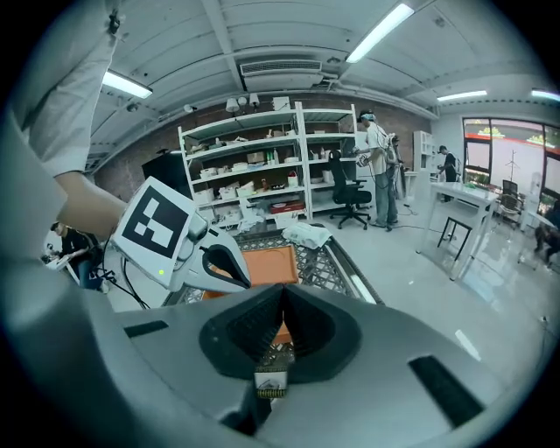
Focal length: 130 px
The camera sees the box at (267, 263) at a depth of 0.35 metres.
From the lens, the point at (189, 172) is about 1.97 metres away.
The depth of the point at (364, 173) is 2.23 metres.
Between the point at (178, 122) and the point at (362, 235), the one closer to the camera is the point at (362, 235).
